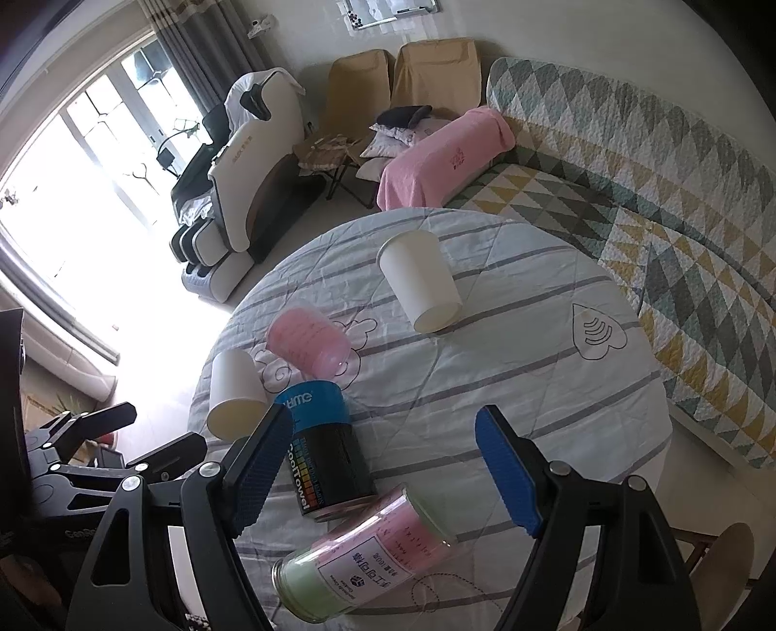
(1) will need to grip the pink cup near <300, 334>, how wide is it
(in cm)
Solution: 5.8 centimeters
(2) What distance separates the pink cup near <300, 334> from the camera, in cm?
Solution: 27.8 centimeters
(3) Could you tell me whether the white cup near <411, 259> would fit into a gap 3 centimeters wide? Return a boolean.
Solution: False
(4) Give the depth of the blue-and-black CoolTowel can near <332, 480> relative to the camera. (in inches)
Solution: 7.7 inches
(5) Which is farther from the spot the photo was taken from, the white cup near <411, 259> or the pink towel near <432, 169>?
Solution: The pink towel
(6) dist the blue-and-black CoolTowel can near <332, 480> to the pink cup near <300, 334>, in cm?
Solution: 14.0 centimeters
